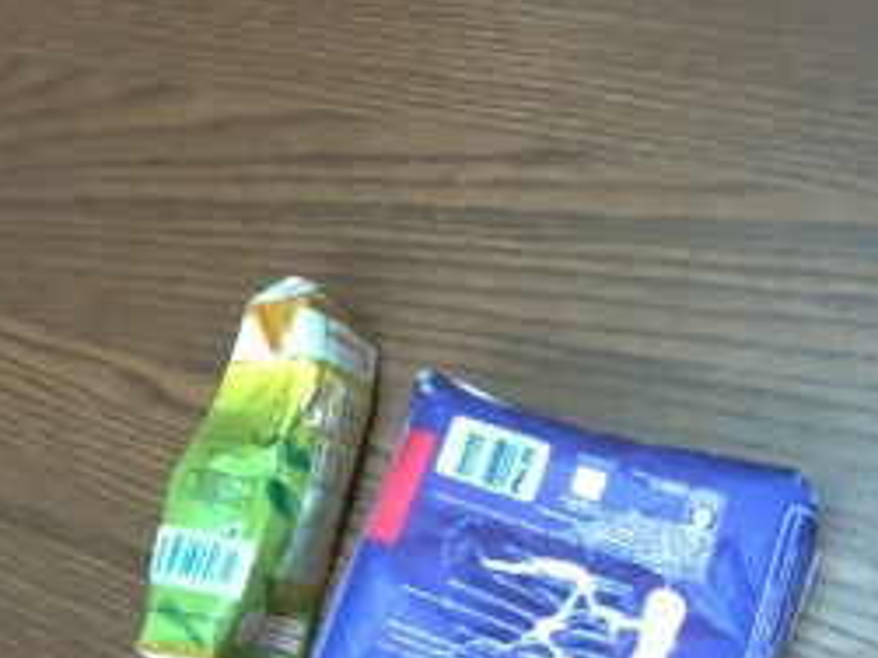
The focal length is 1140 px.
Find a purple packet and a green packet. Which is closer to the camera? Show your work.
Purple packet: pixel (585, 561), depth ≈ 32.8 cm
Green packet: pixel (264, 470), depth ≈ 37.9 cm
Comparison: 32.8 < 37.9
Closer to the camera: purple packet
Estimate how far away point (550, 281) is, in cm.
41.4
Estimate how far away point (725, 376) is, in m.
0.39
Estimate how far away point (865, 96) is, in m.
0.39
